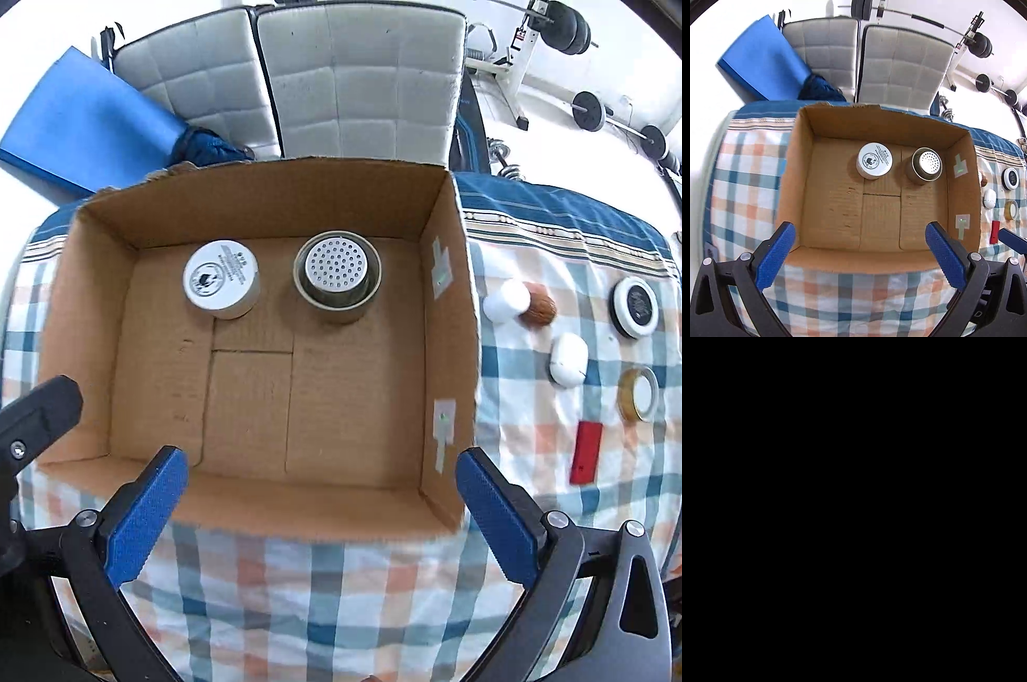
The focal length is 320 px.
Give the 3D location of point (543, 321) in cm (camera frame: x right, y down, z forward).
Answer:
(20.5, -2.2, 28.0)

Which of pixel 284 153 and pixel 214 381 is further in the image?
pixel 284 153

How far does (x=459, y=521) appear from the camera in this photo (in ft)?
0.52

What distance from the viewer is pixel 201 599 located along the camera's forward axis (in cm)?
23.9

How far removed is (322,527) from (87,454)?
0.824 feet

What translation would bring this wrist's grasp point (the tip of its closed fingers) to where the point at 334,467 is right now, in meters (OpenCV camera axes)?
(0.003, 0.068, 0.141)

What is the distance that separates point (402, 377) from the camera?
11.20 inches

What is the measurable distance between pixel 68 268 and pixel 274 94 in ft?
1.76

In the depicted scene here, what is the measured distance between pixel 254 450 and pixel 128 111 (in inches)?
30.56

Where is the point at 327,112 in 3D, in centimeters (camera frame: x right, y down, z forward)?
(-2.0, -49.3, 57.0)

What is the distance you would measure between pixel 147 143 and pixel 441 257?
2.429 ft

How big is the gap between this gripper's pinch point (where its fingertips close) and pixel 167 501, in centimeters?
6.5

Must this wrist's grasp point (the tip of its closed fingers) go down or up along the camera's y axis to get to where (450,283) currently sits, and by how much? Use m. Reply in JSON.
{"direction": "up", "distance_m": 0.085}

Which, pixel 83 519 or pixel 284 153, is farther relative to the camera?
pixel 284 153

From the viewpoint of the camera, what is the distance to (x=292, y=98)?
0.53 meters

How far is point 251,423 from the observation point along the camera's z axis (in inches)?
11.03

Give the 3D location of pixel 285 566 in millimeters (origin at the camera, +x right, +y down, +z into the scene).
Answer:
(-48, 209, 246)

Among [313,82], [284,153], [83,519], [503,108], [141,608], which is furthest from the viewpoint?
[503,108]

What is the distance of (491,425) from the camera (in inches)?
10.74

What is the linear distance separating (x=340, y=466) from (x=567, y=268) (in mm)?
324

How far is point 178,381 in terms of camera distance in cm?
28.8

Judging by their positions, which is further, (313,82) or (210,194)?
(313,82)

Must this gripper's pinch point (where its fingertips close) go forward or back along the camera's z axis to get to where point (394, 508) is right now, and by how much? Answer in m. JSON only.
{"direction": "forward", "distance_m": 0.082}

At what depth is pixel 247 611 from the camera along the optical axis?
237 mm

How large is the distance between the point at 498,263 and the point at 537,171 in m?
1.41

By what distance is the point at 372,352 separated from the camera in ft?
0.95

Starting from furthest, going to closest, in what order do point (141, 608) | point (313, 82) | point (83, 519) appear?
1. point (313, 82)
2. point (141, 608)
3. point (83, 519)
